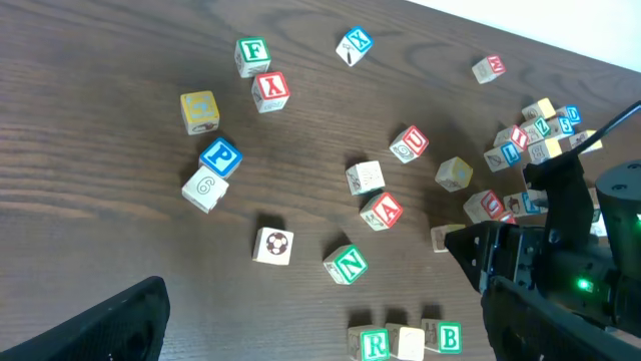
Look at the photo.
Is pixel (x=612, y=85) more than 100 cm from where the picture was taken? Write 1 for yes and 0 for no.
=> 0
